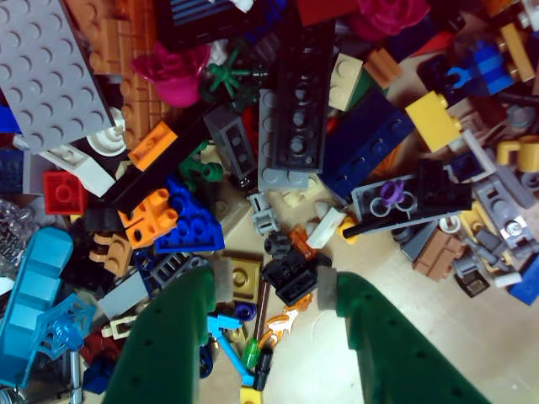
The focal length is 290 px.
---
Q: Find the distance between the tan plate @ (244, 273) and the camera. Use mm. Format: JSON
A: {"estimate_mm": 97}
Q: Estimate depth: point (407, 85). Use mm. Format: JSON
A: {"estimate_mm": 80}
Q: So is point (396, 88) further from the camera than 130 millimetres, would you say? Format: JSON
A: {"estimate": false}
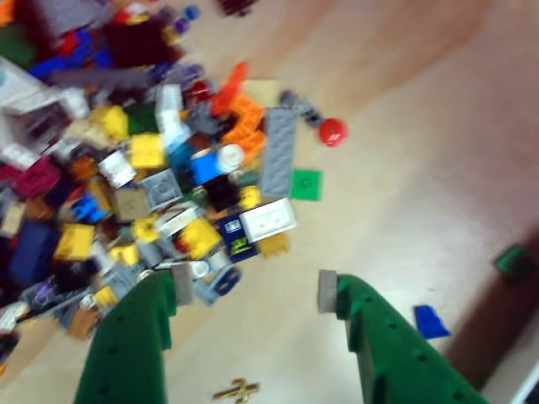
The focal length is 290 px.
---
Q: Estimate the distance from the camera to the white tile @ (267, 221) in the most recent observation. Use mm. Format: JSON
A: {"estimate_mm": 177}
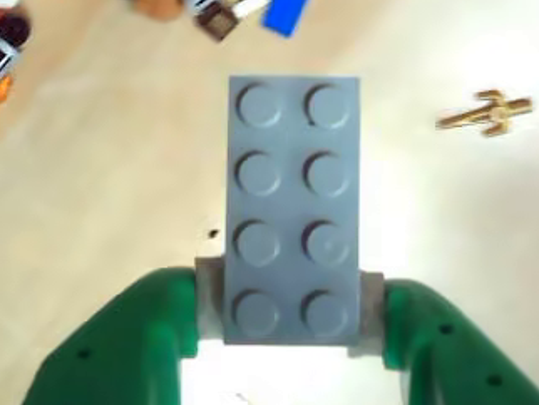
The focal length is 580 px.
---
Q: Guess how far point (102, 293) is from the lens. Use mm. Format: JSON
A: {"estimate_mm": 186}
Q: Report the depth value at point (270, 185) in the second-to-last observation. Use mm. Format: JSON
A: {"estimate_mm": 181}
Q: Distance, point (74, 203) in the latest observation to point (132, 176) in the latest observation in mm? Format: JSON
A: {"estimate_mm": 22}
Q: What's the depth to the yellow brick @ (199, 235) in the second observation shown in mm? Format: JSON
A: {"estimate_mm": 176}
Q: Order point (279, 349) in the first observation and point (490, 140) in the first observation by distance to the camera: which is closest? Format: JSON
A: {"estimate": "point (490, 140) in the first observation"}
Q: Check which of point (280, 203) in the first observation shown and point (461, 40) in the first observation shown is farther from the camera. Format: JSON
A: {"estimate": "point (280, 203) in the first observation shown"}
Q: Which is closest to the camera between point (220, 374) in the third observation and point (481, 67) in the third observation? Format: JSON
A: {"estimate": "point (481, 67) in the third observation"}
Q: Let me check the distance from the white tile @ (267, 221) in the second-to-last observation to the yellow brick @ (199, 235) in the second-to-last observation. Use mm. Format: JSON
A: {"estimate_mm": 42}
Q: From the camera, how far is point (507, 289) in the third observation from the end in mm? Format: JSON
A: {"estimate_mm": 80}
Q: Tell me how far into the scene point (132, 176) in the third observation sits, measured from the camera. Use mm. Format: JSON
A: {"estimate_mm": 170}
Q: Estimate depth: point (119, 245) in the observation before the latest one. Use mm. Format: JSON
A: {"estimate_mm": 178}
